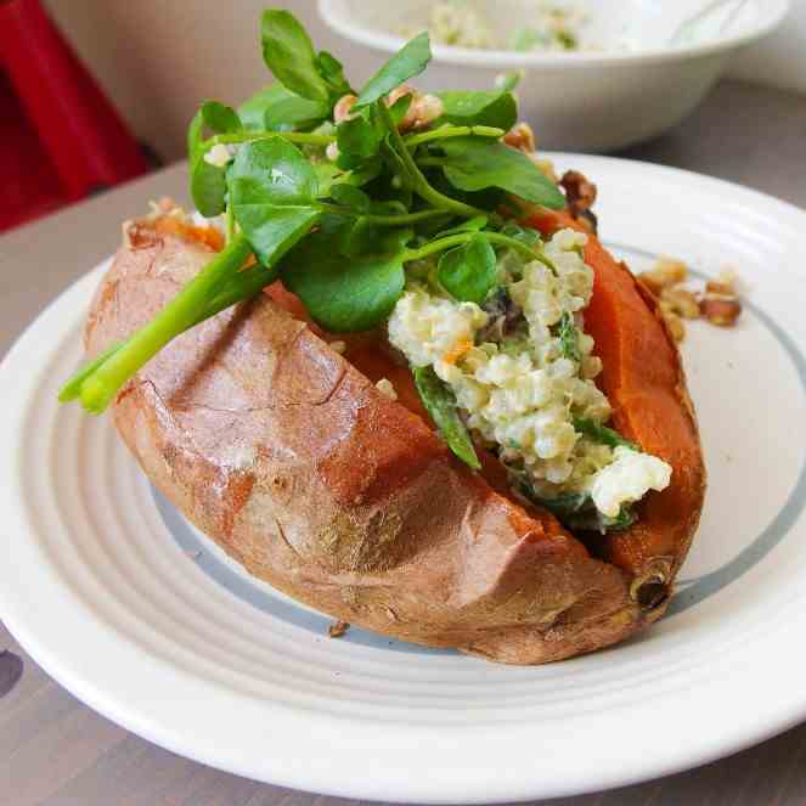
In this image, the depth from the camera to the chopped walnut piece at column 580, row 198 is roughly 36.4 cm.
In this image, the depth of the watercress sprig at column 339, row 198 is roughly 28.4 cm.
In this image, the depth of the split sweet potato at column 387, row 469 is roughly 27.4 cm.
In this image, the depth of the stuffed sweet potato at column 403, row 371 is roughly 29.1 cm.
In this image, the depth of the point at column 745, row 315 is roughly 38.6 cm.
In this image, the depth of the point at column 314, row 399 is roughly 27.9 cm.
